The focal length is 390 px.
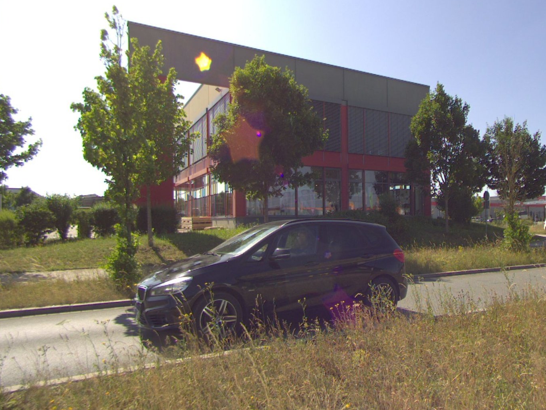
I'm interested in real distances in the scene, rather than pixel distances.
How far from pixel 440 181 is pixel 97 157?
21367 millimetres

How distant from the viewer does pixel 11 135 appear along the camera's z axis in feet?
47.0

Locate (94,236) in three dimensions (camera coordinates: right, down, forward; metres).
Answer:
(-7.84, 1.34, 18.14)

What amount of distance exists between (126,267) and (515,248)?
536 inches

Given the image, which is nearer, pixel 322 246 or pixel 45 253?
pixel 322 246

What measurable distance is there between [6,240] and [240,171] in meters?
9.67

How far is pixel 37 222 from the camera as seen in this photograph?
17.8 m

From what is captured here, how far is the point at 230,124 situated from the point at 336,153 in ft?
45.8

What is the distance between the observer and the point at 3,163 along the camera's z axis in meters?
14.3

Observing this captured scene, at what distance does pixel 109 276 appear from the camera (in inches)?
392

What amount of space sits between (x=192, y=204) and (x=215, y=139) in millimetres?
19106

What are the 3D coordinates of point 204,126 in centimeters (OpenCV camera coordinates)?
(-522, -587, 3134)

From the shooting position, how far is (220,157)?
16.9m

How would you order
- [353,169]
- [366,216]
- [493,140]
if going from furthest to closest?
[353,169] → [493,140] → [366,216]

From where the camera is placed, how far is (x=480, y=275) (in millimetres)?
10939

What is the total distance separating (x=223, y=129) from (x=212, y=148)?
121 cm

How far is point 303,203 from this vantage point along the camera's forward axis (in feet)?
92.3

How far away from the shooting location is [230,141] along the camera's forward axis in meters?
16.6

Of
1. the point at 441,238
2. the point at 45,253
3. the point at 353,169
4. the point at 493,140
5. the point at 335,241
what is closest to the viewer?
the point at 335,241

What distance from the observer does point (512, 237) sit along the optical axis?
15.7 meters

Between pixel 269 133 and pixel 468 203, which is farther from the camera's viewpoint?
pixel 468 203

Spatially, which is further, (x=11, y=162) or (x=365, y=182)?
(x=365, y=182)

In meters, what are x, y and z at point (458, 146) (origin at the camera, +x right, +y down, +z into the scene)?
(12.23, -3.71, 25.09)
